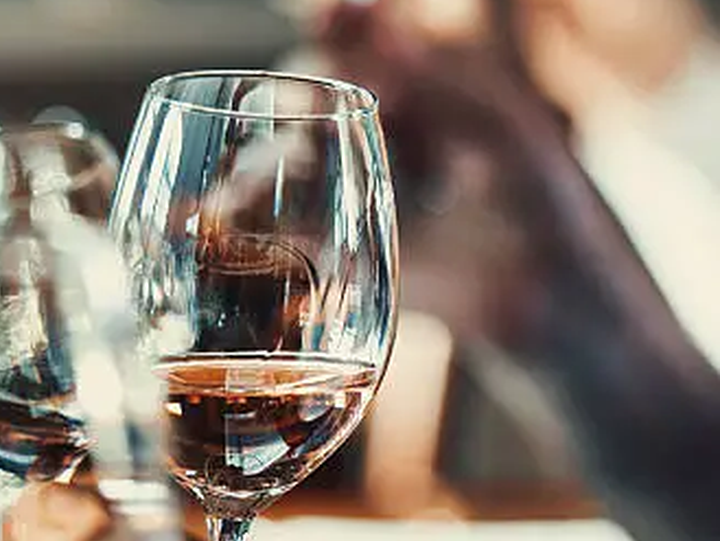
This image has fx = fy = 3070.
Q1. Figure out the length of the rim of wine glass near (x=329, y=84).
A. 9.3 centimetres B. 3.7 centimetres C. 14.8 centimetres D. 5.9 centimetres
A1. D.

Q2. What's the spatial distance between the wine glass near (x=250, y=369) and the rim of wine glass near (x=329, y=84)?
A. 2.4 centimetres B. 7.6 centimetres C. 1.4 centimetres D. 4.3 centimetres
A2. B.

